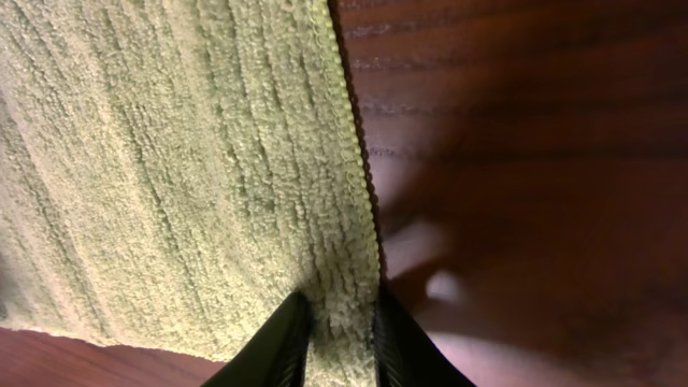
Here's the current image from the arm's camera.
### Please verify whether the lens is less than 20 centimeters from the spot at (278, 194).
yes

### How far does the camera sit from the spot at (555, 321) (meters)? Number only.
0.076

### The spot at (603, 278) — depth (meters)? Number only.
0.069

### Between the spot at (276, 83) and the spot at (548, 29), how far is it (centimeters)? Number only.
5.6

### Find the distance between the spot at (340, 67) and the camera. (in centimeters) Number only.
7.7

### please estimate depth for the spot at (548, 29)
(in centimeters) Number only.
5.8

